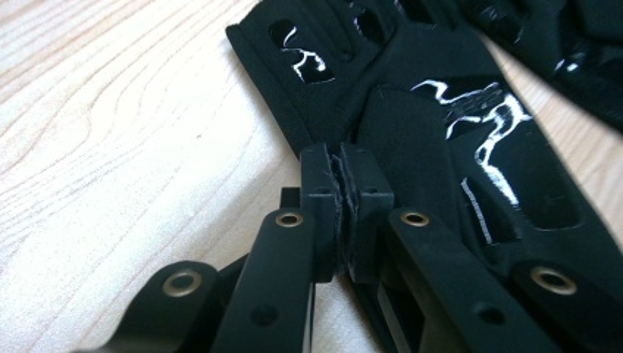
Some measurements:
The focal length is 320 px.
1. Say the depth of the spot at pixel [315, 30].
0.130m.
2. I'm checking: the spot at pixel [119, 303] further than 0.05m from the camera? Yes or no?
Yes.
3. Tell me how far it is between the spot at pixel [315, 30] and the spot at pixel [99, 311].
0.125m.
